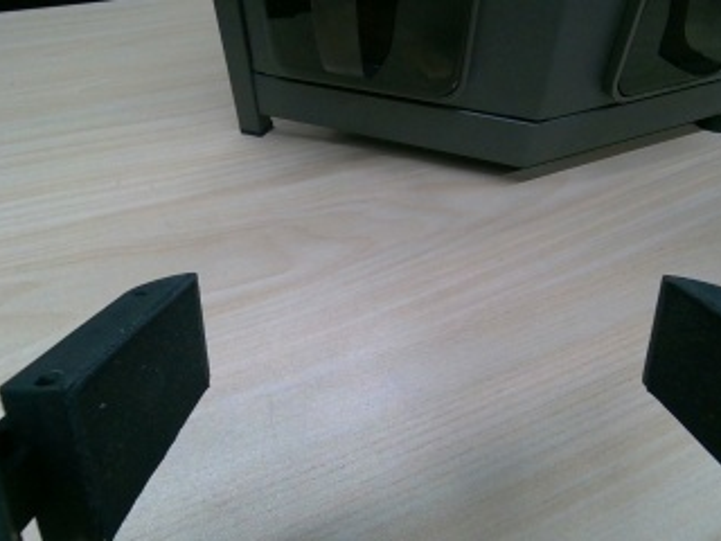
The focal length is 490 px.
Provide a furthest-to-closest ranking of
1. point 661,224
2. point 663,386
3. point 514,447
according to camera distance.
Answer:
point 661,224 > point 514,447 > point 663,386

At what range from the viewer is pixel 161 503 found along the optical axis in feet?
0.343

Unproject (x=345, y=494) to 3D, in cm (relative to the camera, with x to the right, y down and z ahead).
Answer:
(-0.3, 4.8, 10.5)

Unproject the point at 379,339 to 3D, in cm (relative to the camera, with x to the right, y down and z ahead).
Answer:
(0.5, 1.9, 13.5)

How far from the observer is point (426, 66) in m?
0.166

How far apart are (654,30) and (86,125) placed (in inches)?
9.34

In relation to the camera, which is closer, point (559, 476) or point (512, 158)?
point (559, 476)

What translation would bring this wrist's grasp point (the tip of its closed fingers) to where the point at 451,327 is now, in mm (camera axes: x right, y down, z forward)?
(11, 9, 24)

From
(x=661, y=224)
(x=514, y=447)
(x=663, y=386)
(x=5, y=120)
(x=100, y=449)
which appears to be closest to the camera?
(x=100, y=449)

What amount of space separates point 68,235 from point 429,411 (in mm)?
136

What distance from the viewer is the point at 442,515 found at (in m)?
0.101

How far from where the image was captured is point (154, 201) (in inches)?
7.30

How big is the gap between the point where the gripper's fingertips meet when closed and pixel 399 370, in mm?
24

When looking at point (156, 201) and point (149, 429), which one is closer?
point (149, 429)

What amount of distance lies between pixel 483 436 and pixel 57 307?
0.126 metres

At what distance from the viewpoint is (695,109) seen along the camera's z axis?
0.652 ft

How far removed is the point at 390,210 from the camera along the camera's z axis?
17.8cm

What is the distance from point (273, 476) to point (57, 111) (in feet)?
0.730

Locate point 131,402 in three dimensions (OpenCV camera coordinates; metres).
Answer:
(-0.033, 0.019, 0.071)

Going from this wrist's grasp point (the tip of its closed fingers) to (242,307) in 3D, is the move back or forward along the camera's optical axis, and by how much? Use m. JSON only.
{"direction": "forward", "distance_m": 0.032}

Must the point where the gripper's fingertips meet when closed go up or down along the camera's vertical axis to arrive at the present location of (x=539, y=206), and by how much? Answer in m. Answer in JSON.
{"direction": "up", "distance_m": 0.031}

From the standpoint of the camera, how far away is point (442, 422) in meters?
0.116

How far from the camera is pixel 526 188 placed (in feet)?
0.614

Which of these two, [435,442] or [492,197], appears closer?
[435,442]

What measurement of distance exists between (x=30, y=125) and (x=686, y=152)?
29.6 centimetres

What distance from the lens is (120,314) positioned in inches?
3.03

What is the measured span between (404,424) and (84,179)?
0.531 feet
